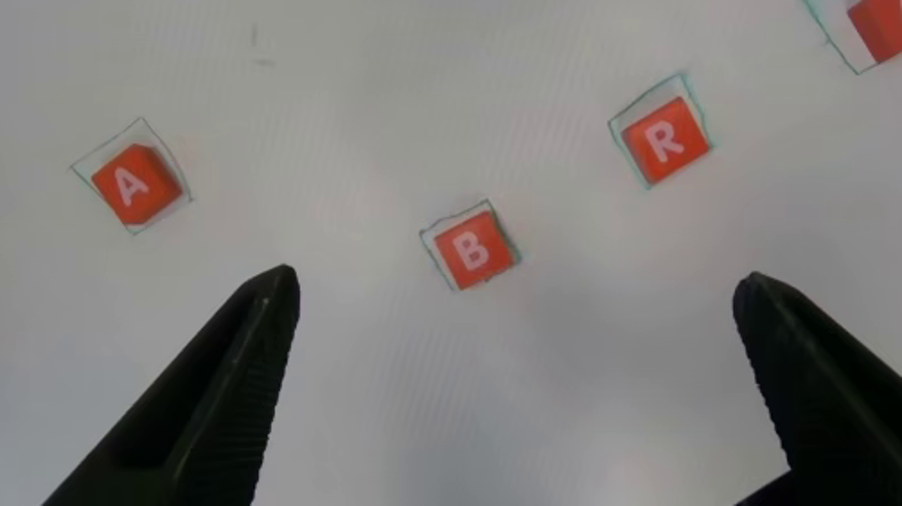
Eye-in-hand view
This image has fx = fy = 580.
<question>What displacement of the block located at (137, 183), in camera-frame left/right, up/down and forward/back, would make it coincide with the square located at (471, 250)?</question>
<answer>right by 16.8 centimeters; down by 3.4 centimeters; back by 0.5 centimeters</answer>
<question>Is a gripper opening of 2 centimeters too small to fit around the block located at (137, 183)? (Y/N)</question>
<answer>Y</answer>
